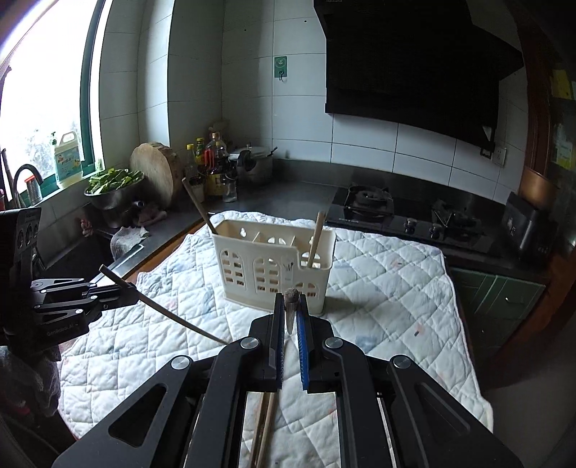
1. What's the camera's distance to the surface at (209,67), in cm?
Somewhere near 86.1 centimetres.
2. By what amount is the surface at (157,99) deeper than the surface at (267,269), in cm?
By about 38.8 centimetres.
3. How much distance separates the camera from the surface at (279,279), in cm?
It's 34.4 centimetres away.
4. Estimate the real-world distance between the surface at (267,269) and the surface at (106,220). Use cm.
81.9 centimetres
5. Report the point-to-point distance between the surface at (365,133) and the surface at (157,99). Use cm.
About 101.5 centimetres apart.
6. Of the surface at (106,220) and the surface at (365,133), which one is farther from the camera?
The surface at (365,133) is the farther one.
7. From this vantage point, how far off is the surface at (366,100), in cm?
That's 80.4 centimetres.
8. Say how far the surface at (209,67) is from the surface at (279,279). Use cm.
I'd say 121.4 centimetres.
